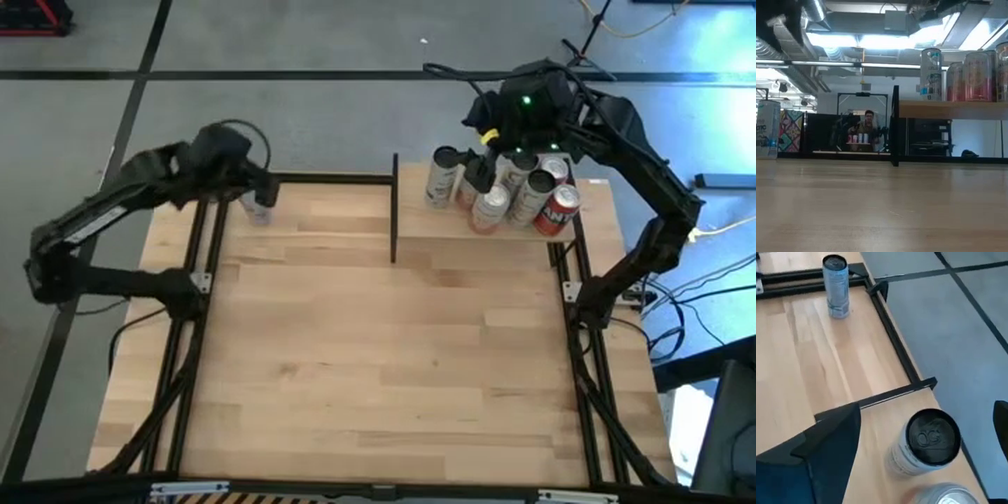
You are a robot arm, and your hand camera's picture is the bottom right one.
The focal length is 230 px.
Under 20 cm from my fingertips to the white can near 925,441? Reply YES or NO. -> YES
